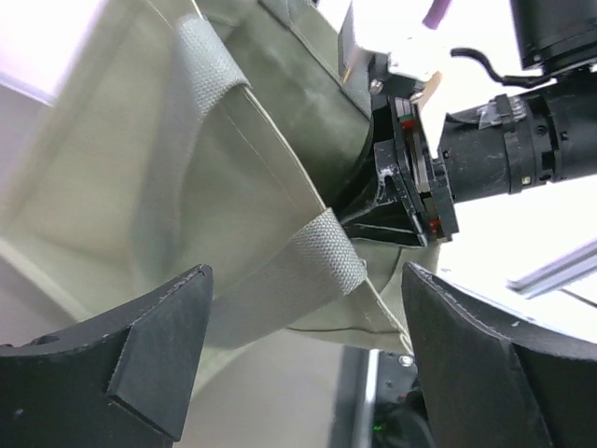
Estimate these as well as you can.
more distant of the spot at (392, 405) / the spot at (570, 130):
The spot at (392, 405).
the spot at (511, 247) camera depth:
24 inches.
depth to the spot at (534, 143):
8 inches.
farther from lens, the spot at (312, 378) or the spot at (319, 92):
The spot at (312, 378).
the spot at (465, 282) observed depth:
24 inches.
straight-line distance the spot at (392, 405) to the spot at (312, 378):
4 inches.
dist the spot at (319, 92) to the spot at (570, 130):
7 inches.
